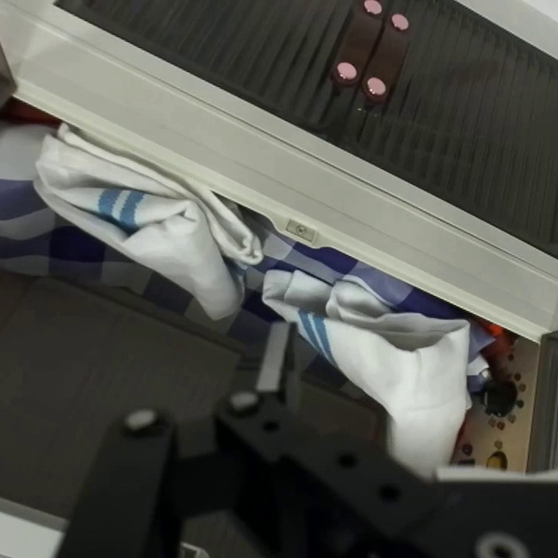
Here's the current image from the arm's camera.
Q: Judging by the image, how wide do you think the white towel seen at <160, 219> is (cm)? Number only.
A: 5
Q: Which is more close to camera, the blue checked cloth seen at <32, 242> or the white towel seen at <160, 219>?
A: white towel
